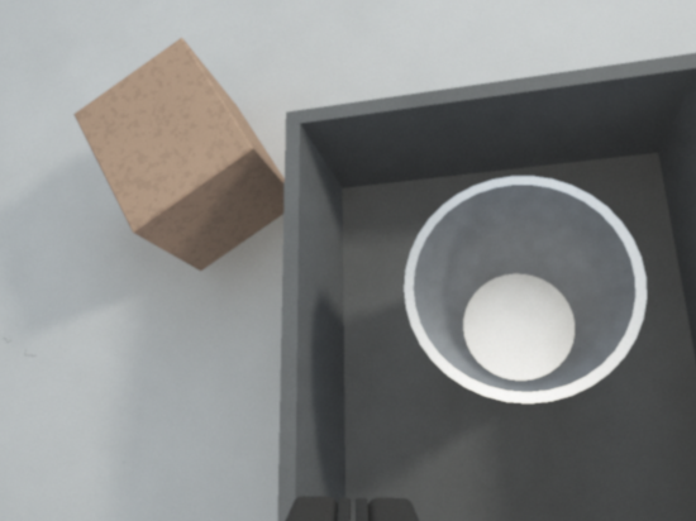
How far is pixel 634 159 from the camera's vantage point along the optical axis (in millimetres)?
278

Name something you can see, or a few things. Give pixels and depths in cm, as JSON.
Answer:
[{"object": "box", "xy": [182, 158], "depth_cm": 26.6}, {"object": "bin", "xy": [471, 450], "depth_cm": 26.1}, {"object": "cup", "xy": [525, 288], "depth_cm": 27.0}]

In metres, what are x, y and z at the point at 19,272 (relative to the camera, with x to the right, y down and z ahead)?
(-0.183, 0.007, 0.348)

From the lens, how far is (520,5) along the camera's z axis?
318mm

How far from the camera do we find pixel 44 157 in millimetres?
368

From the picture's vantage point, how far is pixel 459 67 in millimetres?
317

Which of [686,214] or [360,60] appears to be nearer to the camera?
[686,214]

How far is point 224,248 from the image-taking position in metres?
0.313

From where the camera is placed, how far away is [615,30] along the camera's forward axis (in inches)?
11.86

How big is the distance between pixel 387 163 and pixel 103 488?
0.674 ft

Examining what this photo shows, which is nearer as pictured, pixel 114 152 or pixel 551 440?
pixel 551 440

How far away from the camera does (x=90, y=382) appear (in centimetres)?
31.8

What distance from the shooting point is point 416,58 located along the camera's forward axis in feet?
1.064

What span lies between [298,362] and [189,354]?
0.107 meters

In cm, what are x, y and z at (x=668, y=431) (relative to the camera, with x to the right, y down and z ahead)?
(12.6, 6.7, 24.5)

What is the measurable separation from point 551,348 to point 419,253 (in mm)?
89
